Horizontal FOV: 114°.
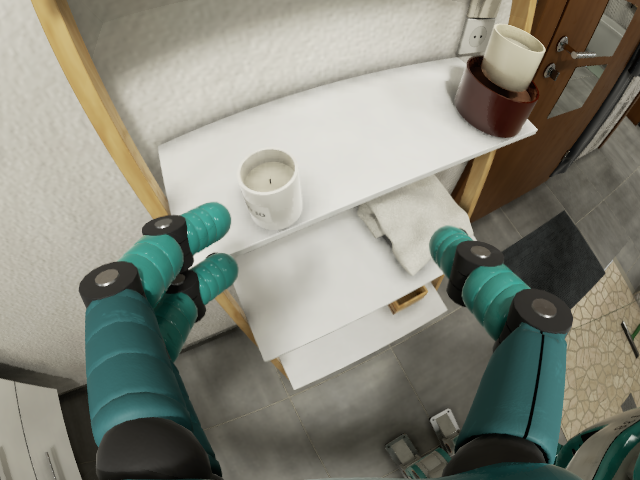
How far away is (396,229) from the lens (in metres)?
0.690

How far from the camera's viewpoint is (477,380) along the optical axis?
3.787 feet

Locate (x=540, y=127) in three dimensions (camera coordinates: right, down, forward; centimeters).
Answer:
(79.0, -40.3, 91.3)

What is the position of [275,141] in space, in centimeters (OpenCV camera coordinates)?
(-5.9, -13.1, 41.2)

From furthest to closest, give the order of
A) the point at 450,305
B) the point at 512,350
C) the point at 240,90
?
the point at 450,305 > the point at 240,90 > the point at 512,350

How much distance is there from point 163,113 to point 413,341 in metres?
1.211

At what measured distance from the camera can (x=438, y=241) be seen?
12.0cm

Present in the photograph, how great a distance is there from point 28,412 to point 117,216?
770mm

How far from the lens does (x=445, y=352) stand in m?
1.220

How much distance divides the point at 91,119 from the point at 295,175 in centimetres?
20.6

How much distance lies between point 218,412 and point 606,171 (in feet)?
9.464

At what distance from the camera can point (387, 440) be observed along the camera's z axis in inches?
41.96

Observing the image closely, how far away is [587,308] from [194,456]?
1907mm

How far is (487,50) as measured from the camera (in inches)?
13.68

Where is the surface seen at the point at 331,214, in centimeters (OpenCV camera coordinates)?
(1.3, -2.9, 36.5)

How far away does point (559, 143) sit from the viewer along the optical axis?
3.805ft

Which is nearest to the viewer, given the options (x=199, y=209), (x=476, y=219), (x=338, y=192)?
(x=199, y=209)

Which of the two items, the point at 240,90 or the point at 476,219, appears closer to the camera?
the point at 240,90

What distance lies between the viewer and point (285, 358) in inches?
37.54

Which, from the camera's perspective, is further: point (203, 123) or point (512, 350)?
point (203, 123)

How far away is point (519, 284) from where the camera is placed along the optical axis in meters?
0.084

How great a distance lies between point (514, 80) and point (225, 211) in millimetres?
423

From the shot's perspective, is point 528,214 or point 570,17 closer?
point 570,17
